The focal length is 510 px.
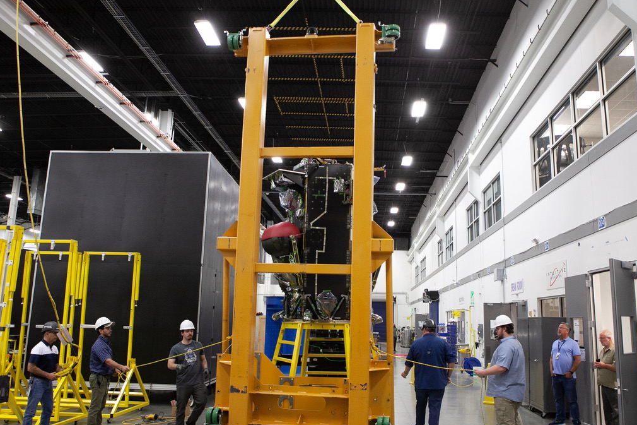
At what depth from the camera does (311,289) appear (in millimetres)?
6954

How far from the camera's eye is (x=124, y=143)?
21886 mm

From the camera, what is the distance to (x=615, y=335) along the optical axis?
6.10m

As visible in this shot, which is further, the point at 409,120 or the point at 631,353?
the point at 409,120

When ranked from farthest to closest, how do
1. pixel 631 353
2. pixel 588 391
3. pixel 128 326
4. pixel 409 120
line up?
pixel 409 120 > pixel 128 326 > pixel 588 391 > pixel 631 353

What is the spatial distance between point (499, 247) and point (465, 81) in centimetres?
532

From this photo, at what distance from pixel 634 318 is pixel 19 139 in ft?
74.1

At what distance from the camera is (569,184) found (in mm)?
9088

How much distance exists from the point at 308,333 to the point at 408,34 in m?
8.78

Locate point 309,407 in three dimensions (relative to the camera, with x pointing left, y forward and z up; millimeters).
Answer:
(73, 4373, -1649)

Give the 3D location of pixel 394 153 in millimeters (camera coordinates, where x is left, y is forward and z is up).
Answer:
(-3397, 22593, 2612)

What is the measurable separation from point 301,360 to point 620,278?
14.3 feet

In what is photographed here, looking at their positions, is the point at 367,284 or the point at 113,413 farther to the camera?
the point at 113,413

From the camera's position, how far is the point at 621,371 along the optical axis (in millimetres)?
6096

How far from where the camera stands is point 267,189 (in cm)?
2405

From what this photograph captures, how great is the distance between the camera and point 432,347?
23.3 ft

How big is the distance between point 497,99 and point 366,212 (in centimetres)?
1009

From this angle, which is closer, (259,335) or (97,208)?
(259,335)

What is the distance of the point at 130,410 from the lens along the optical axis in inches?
359

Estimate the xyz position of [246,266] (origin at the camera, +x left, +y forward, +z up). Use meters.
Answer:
(0.62, 4.53, -0.47)

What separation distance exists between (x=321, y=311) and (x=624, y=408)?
12.7 ft

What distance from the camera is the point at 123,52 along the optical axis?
46.2ft

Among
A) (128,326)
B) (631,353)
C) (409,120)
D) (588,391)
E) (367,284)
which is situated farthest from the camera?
(409,120)
